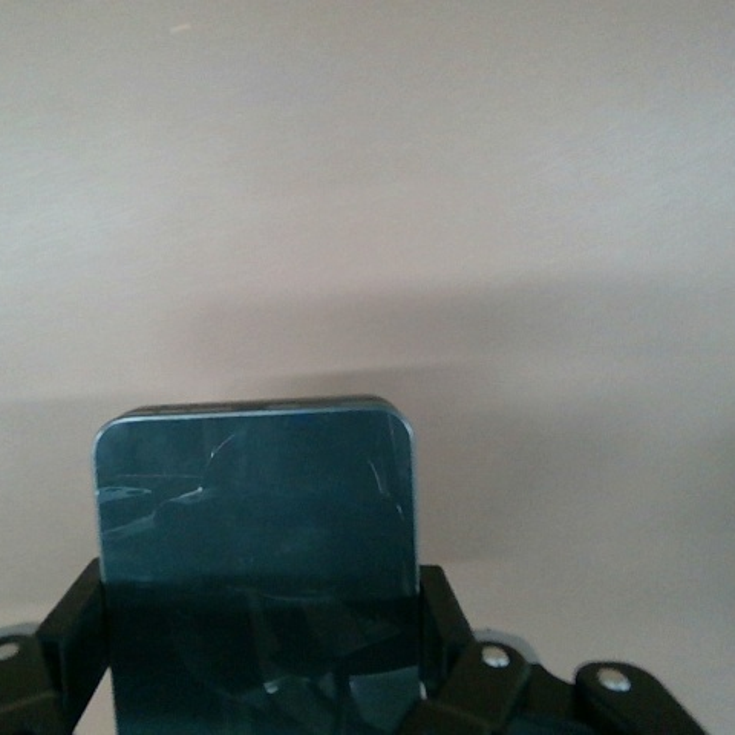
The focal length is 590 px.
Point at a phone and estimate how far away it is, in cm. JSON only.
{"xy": [258, 524], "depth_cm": 13.3}
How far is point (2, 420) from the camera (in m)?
0.24
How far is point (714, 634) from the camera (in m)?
0.28
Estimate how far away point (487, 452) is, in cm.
25.5
